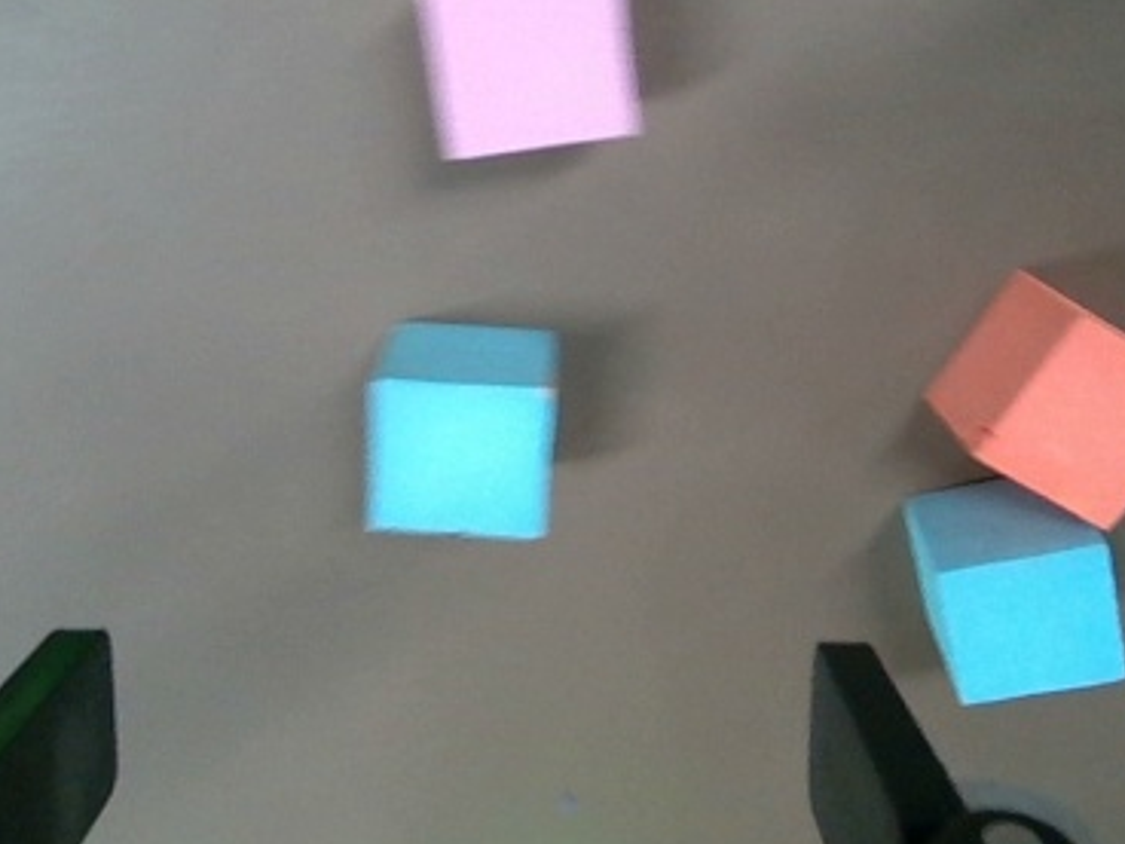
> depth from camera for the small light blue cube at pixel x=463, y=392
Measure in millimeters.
411 millimeters
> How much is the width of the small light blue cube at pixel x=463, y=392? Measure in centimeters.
7 centimeters
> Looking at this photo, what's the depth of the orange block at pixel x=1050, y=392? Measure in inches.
16 inches
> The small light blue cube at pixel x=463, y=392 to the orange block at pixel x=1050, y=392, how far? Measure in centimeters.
20 centimeters
